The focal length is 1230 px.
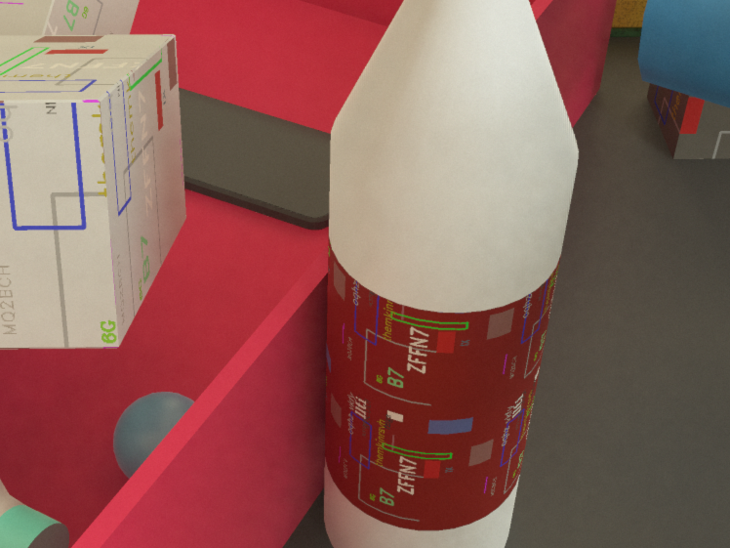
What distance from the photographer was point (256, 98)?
71.2cm

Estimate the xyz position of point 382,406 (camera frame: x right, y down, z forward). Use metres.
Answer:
(0.006, 0.044, 0.408)

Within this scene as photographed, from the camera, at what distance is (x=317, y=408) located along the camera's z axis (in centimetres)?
46.8

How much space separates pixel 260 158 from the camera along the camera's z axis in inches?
25.81

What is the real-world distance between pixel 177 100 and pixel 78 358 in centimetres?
12.6

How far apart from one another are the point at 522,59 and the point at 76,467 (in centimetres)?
27.3

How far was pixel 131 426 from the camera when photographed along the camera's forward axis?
1.574 feet

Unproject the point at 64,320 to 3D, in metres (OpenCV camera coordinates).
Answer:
(-0.097, 0.015, 0.397)

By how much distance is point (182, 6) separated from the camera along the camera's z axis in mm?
786

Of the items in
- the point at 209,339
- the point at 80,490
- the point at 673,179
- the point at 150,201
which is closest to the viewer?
the point at 150,201

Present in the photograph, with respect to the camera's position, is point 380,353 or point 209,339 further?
point 209,339

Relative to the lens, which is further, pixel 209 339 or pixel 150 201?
pixel 209 339

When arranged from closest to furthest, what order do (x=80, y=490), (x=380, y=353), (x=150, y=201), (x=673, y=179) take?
(x=380, y=353)
(x=150, y=201)
(x=80, y=490)
(x=673, y=179)

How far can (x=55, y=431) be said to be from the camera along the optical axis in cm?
52.3

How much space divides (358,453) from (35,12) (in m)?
0.295

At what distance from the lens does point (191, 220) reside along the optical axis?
0.629 metres

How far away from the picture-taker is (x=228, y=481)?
411 millimetres

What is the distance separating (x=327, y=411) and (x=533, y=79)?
160 mm

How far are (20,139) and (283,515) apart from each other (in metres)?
0.181

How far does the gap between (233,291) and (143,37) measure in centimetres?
13.6

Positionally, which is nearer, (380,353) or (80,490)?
(380,353)

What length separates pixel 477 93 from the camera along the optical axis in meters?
0.336

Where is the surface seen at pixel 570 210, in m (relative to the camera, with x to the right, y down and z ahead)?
(0.109, -0.034, 0.650)
